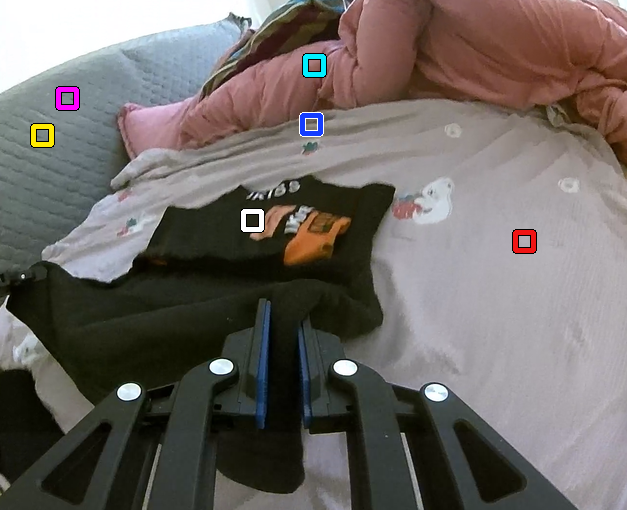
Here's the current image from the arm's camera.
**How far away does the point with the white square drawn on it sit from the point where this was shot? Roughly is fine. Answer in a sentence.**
As far as I can tell, the point with the white square drawn on it is 41 cm from the camera.

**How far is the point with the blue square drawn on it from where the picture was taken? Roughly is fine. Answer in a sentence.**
The camera's distance to the point with the blue square drawn on it comes out to 63 cm.

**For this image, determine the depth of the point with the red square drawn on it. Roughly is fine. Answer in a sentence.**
The point with the red square drawn on it has a depth from the camera of 25 cm.

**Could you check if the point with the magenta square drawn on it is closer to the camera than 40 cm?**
nope

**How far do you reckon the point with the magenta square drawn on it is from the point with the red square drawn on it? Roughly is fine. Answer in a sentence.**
The Euclidean distance from the point with the magenta square drawn on it to the point with the red square drawn on it measures 125 cm.

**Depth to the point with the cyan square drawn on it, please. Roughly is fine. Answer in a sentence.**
From where the picture was taken, the point with the cyan square drawn on it is about 58 cm away.

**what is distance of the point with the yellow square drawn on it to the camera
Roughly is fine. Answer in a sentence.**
Relative to the camera, the point with the yellow square drawn on it sits at a depth of 59 cm.

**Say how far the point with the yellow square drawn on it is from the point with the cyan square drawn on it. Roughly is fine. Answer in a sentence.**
In the real scene, the point with the yellow square drawn on it and the point with the cyan square drawn on it are separated by 87 cm, point to point.

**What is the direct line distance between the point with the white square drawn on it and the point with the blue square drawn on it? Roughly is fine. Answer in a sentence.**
The vector from the point with the white square drawn on it to the point with the blue square drawn on it has a length of 34 cm.

